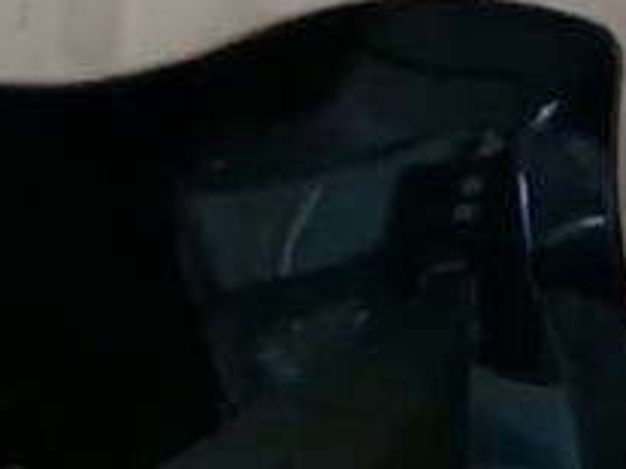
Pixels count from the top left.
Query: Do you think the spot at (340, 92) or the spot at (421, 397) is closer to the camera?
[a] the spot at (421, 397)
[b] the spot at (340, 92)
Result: a
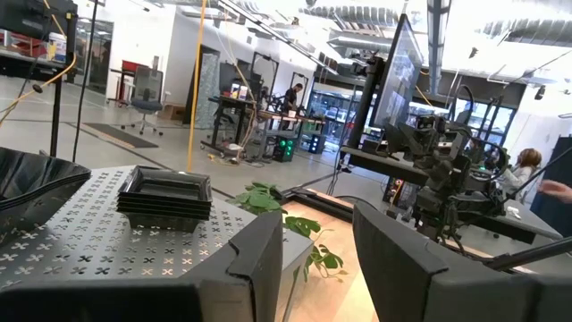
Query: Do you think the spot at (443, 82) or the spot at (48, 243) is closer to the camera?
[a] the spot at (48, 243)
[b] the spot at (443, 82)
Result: a
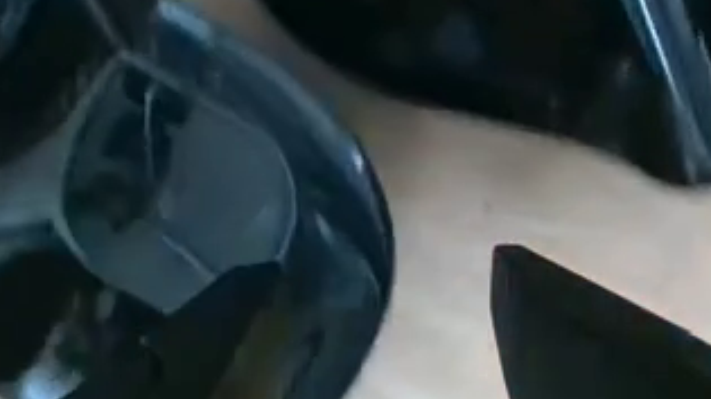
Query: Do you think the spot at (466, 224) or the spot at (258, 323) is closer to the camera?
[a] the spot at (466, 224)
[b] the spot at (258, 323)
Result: b
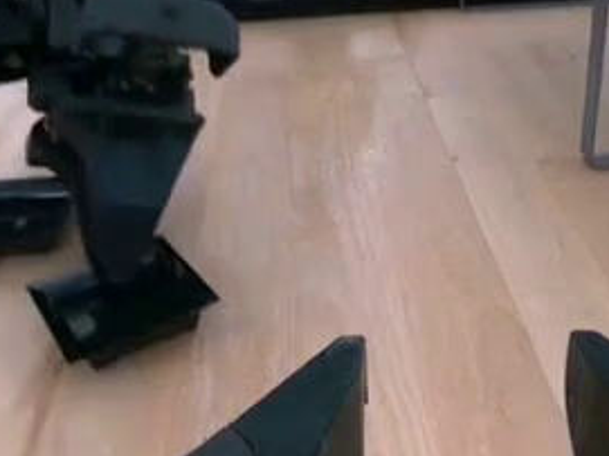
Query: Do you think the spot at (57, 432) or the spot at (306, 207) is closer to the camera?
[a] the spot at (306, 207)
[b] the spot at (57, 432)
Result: b
